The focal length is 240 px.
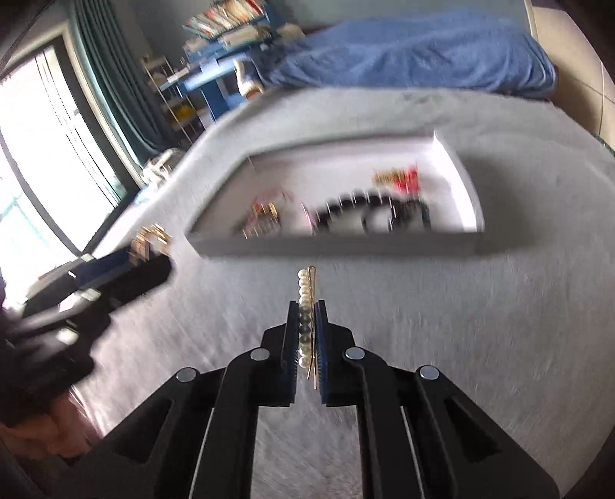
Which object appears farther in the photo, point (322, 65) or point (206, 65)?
point (206, 65)

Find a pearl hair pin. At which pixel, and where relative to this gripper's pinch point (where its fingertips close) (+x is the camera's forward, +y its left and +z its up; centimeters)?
(305, 307), offset (-1.1, 0.1, 0.8)

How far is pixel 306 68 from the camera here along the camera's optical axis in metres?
0.759

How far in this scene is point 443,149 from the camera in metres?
0.232

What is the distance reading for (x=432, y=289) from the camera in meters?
0.160

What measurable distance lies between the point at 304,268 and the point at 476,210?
161mm

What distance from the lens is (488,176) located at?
22.3 centimetres

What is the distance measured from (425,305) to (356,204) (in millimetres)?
130

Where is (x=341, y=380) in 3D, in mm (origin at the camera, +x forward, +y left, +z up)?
(67, -12, -41)

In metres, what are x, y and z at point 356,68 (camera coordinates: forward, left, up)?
(0.693, -0.200, 0.707)

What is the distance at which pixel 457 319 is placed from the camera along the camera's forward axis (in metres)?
0.138

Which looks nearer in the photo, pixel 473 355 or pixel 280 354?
pixel 280 354

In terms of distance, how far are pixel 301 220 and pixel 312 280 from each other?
0.128 m

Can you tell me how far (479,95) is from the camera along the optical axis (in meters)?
0.470

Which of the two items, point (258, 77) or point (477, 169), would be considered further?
point (258, 77)

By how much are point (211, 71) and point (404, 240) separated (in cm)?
164.3

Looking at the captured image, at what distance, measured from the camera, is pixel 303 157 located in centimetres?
33.3

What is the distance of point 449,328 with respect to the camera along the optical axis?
0.136m
